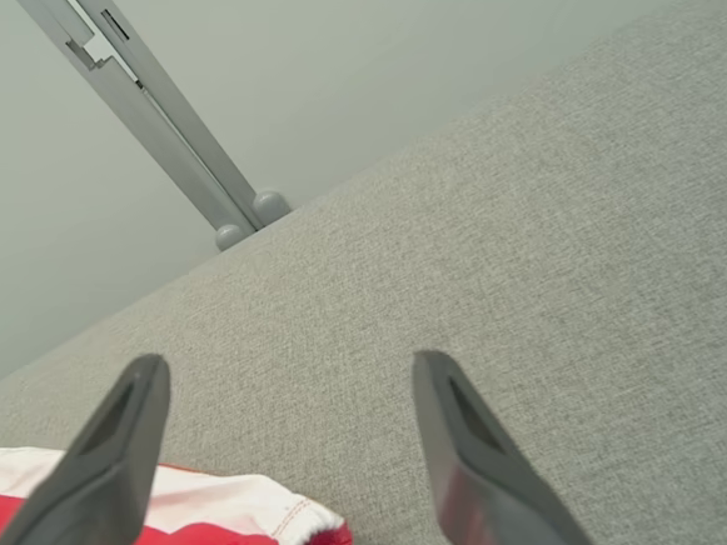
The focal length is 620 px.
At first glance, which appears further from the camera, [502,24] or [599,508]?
[502,24]

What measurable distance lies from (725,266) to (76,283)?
0.70m

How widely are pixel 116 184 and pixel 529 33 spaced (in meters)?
0.46

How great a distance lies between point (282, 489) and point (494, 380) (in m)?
0.08

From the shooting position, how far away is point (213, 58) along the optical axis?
0.63 meters

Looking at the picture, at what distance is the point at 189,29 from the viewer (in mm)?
611

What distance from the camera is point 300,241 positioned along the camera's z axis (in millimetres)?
364

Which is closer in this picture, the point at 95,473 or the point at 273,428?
the point at 95,473

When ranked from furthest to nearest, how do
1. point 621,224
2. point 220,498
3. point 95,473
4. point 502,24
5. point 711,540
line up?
1. point 502,24
2. point 621,224
3. point 220,498
4. point 711,540
5. point 95,473

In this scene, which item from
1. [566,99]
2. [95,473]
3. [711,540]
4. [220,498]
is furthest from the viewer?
[566,99]

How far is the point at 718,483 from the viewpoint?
0.557ft

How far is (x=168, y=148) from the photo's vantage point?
0.66 meters

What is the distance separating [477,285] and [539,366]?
5.1 cm

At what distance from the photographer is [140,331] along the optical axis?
38.2 centimetres

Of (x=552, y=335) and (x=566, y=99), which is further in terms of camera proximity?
(x=566, y=99)

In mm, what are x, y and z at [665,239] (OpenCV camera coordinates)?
(105, -11, 235)

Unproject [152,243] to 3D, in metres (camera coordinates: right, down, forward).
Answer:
(-0.253, -0.036, 0.722)

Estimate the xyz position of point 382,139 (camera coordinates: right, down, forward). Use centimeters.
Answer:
(2.0, -14.6, 71.0)

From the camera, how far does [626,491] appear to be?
17.8 cm

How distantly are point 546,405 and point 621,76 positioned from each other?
0.648ft

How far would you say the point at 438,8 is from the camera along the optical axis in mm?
641

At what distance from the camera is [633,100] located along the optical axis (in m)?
0.31

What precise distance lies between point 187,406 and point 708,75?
28.0 centimetres
